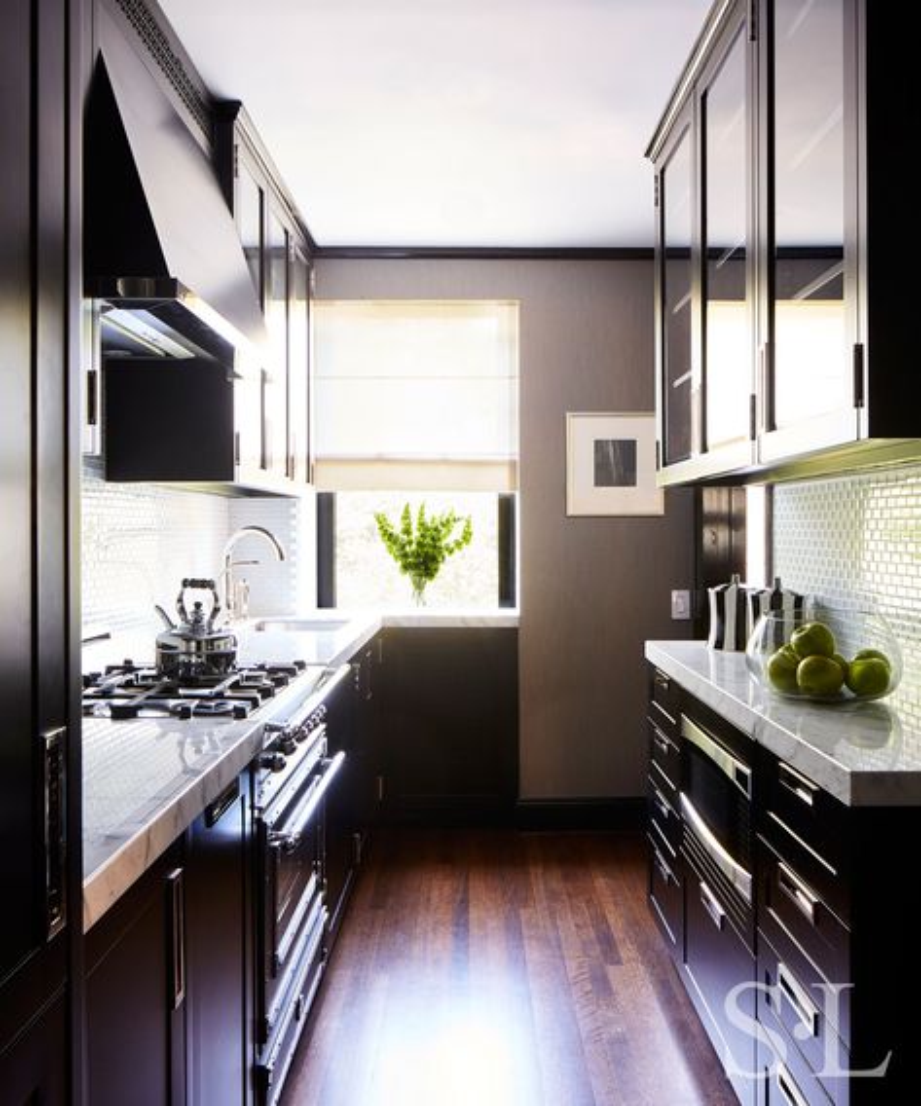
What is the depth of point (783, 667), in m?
2.061
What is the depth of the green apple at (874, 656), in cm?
202.3
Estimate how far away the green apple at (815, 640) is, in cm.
207.2
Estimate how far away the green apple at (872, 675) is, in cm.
199.5
